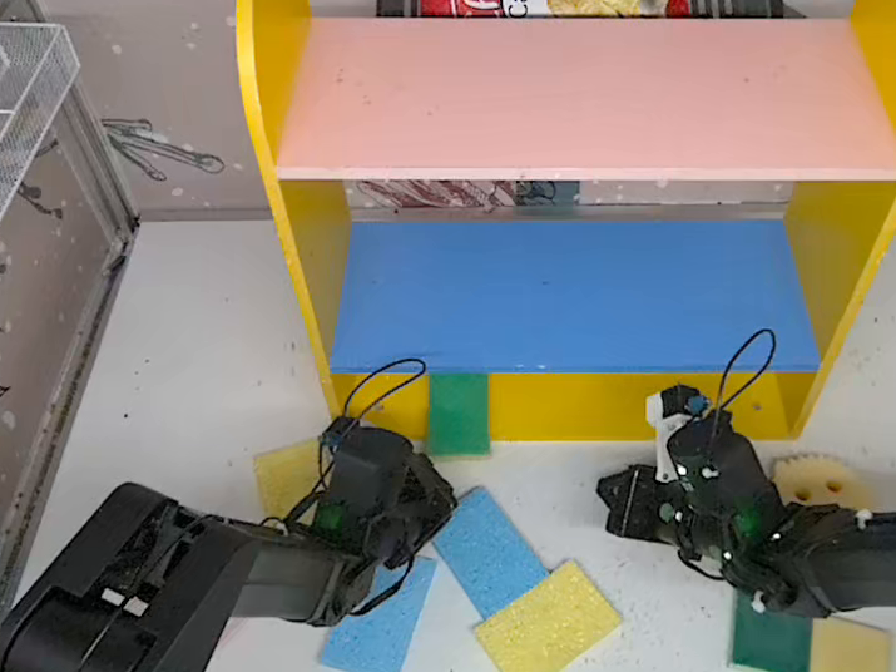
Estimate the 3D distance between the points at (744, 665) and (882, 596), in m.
0.270
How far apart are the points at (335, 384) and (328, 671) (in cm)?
27.2
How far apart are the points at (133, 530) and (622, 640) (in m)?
0.509
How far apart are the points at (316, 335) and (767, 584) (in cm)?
45.2
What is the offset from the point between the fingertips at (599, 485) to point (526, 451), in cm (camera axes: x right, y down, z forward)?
-7.3, -2.6, 4.7
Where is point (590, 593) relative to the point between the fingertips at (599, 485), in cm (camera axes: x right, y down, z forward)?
-1.3, 9.5, -4.4
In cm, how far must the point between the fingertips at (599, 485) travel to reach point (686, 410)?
14.0
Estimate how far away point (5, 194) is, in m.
0.820
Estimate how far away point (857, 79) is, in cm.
77.9
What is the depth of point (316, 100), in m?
0.754
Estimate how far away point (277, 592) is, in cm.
61.7
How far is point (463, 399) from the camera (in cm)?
101.8
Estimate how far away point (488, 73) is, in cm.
77.4
